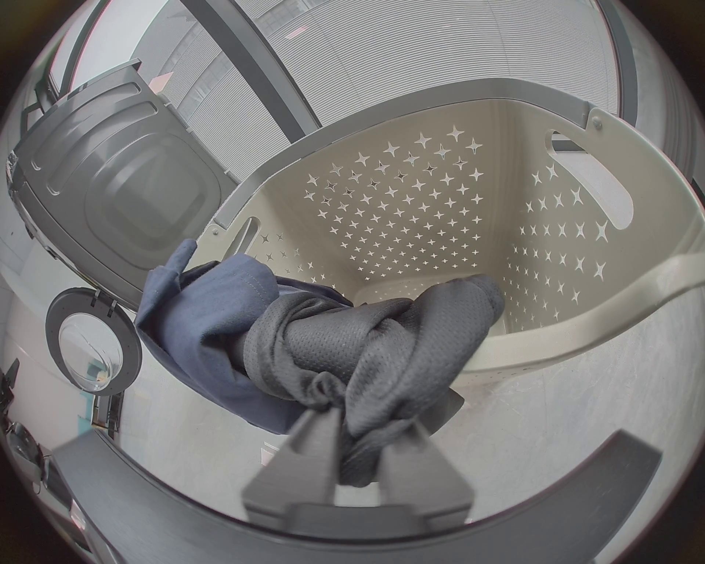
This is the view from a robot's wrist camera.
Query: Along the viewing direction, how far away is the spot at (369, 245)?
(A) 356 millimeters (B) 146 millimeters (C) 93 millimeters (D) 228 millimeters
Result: A
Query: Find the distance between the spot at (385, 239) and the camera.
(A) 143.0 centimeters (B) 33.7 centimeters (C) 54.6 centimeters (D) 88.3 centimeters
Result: B
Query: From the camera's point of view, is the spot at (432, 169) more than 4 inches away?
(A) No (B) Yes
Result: B
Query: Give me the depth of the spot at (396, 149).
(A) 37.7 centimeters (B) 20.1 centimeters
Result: B
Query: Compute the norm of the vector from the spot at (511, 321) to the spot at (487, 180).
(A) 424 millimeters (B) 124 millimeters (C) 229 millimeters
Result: C
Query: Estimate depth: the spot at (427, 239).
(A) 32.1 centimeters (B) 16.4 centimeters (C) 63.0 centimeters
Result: A
